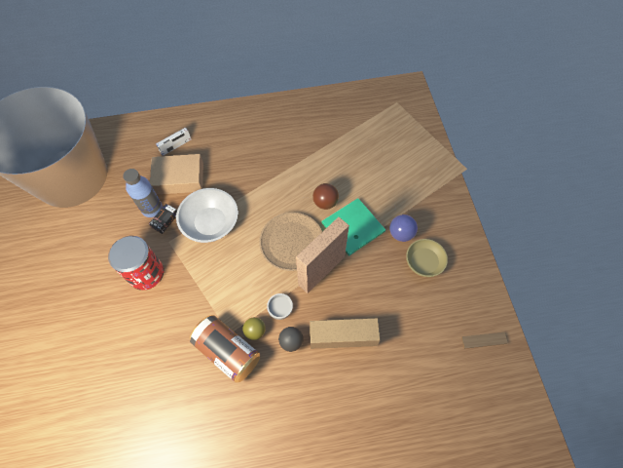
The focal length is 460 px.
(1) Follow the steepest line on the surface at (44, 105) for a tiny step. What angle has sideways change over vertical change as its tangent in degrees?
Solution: 8 deg
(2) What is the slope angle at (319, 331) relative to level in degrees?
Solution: 0 deg
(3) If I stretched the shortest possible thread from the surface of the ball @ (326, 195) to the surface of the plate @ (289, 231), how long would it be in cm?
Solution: 2.8 centimetres
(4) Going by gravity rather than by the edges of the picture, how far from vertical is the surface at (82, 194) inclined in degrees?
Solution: 9 deg
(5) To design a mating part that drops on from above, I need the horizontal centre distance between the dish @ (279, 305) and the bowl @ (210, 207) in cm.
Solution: 25.0 centimetres
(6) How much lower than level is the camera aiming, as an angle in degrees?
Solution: 64 deg
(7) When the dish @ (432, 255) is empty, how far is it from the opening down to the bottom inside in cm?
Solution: 1.6 centimetres
